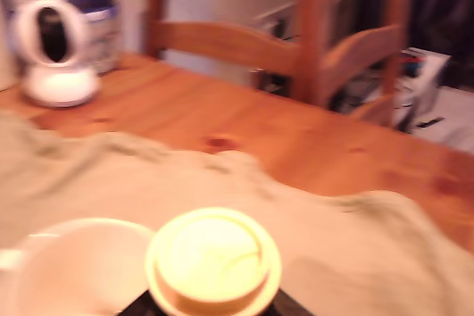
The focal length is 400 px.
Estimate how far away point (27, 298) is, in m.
0.192
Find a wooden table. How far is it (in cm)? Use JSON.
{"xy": [263, 125], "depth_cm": 48.6}
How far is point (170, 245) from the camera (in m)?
0.111
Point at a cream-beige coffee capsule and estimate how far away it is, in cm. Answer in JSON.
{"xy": [212, 266], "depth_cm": 10.6}
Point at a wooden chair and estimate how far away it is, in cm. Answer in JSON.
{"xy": [281, 44], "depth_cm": 64.7}
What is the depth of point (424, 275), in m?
0.293
